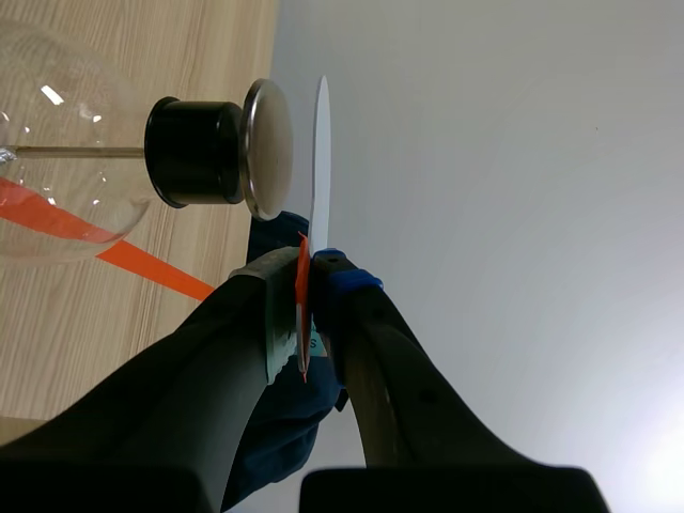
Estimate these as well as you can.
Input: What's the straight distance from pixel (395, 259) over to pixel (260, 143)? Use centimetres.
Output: 90.1
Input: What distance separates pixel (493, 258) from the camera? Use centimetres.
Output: 99.1
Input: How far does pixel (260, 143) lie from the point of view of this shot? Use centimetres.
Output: 13.4
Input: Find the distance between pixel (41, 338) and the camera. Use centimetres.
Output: 23.2
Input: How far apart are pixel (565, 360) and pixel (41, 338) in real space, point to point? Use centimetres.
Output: 117.0
